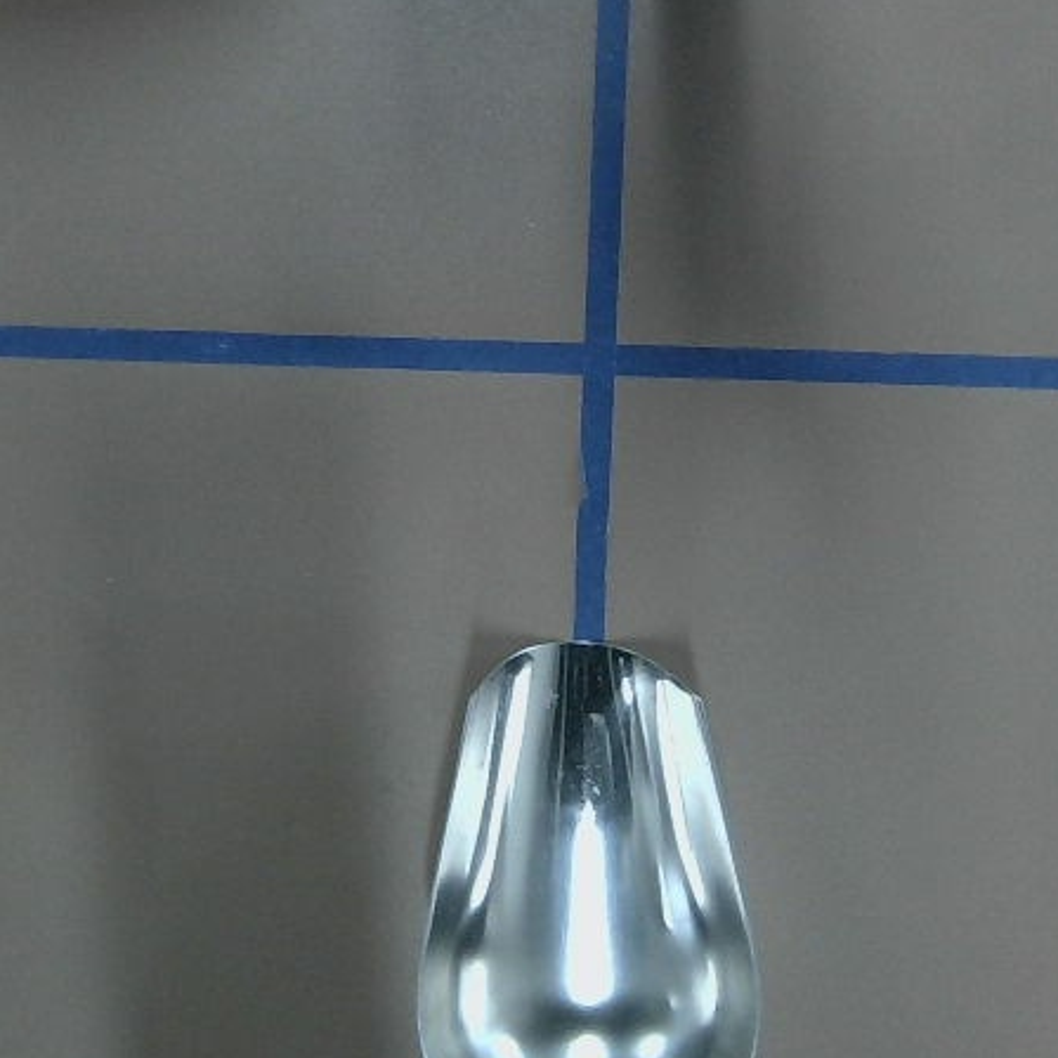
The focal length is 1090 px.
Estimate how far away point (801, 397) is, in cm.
34.6
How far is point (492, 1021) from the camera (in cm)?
31.9
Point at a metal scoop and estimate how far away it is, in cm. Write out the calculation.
Pixel: (589, 896)
Edge pixels: (435, 864), (733, 864)
Span in pixels = 733 - 435 = 298 px
Physical span ≈ 9.1 cm
Depth = focal length * physical span / span in pixels = 1090 * 9.1 / 298 = 33.3 cm
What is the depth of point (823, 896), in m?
0.351
